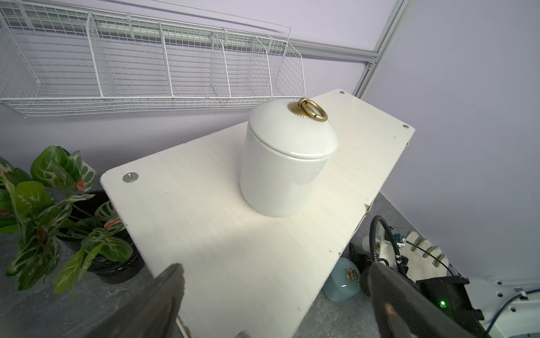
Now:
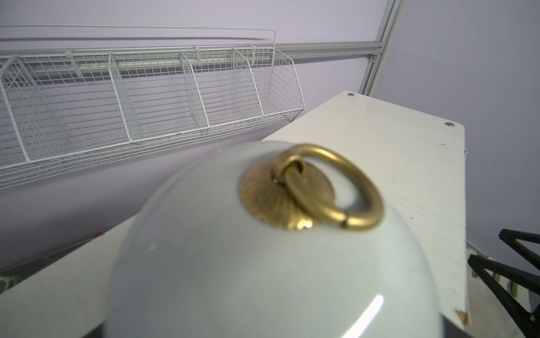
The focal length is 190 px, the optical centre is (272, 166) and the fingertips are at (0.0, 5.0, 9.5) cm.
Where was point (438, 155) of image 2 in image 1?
[388, 143]
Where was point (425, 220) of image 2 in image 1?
[365, 171]
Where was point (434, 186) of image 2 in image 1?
[378, 157]
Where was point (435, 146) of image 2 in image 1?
[389, 137]
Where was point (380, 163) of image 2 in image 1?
[349, 140]
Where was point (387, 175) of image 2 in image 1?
[351, 147]
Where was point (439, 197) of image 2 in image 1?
[378, 163]
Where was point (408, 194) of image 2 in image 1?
[360, 158]
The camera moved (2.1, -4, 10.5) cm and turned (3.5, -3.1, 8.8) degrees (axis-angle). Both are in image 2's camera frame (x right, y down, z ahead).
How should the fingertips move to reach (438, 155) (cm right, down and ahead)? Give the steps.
Same point in image 1: (388, 143)
Lens distortion: small
Corrected for the turn = (388, 143) rotated by (-3.5, 3.1, -8.8) degrees = (397, 135)
Disparity in x = 397 − 438 = -41 px
Pixels from centre = 397 − 272 = 125 px
Depth = (focal length × move right − pixels from centre × move ahead) ÷ disparity = (190 × 2.1 − 125 × 10.5) ÷ (-41) = (399 − 1312.5) ÷ (-41) = -913.5 ÷ (-41) = 22.3 cm
Right of the camera = (x − centre x) × depth ÷ focal length = (438 − 272) × 22.3 ÷ 190 = 19.5 cm
Down from the camera = (y − centre y) × depth ÷ focal length = (155 − 166) × 22.3 ÷ 190 = -1.3 cm
From the fingertips = (right, down, depth) − fingertips = (19.5, -1.3, 22.3) − (0.0, 5.0, 9.5) = (19.5, -6.3, 12.8) cm
Between the fingers? no
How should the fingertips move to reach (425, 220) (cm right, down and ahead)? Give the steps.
Same point in image 1: (365, 171)
Lens distortion: small
Corrected for the turn = (365, 171) rotated by (-3.5, 3.1, -8.8) degrees = (379, 167)
Disparity in y = 167 − 220 = -53 px
Pixels from centre = 167 − 166 = 1 px
Depth = (focal length × move down − pixels from centre × move ahead) ÷ disparity = (190 × (-4) − 1 × 10.5) ÷ (-53) = (-760 − 10.5) ÷ (-53) = -770.5 ÷ (-53) = 14.5 cm
Right of the camera ≈ 11.7 cm
Down from the camera ≈ 3.9 cm
From the fingertips = (right, down, depth) − fingertips = (11.7, 3.9, 14.5) − (0.0, 5.0, 9.5) = (11.7, -1.1, 5.0) cm
Between the fingers? no
